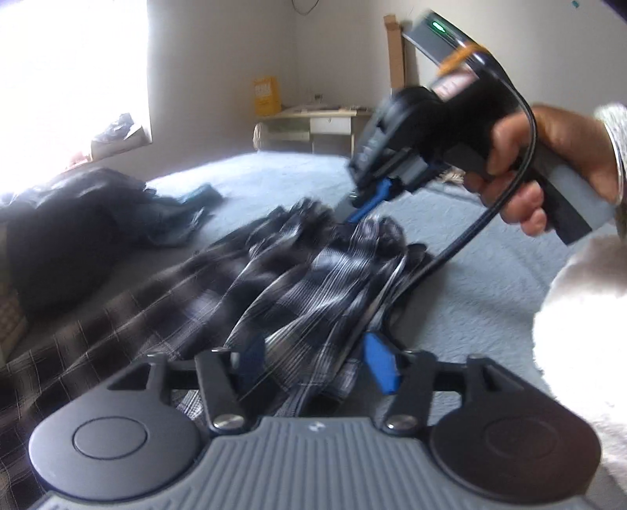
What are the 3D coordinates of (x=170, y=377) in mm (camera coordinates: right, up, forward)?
(-45, -34, 79)

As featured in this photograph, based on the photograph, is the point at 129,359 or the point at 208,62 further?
the point at 208,62

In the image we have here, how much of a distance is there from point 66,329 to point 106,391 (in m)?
0.22

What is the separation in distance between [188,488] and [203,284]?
0.24 metres

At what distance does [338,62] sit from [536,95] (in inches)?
48.93

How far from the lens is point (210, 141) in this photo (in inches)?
61.86

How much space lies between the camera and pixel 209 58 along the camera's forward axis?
1.34 meters

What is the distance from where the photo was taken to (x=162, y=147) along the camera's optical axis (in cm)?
140.3

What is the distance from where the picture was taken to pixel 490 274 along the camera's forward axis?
0.951 ft

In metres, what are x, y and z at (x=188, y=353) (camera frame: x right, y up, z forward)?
(-0.092, -0.061, 0.193)

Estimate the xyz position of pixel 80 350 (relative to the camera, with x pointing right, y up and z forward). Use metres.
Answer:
(-0.200, -0.070, 0.183)

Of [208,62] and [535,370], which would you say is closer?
[535,370]

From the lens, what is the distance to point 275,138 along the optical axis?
1.68 m

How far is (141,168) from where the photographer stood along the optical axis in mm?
1360

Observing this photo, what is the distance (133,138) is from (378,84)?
1499mm

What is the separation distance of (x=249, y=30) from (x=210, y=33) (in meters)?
0.28

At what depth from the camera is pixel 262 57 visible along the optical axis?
1558mm

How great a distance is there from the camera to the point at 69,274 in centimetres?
24.8

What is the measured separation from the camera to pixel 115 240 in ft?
1.05

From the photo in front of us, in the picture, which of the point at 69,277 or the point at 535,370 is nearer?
the point at 535,370

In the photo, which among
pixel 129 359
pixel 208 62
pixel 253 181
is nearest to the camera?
pixel 129 359

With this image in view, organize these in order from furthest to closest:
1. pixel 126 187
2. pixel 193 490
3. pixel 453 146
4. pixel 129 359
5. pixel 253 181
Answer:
1. pixel 253 181
2. pixel 126 187
3. pixel 129 359
4. pixel 453 146
5. pixel 193 490

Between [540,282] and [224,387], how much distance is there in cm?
34.4
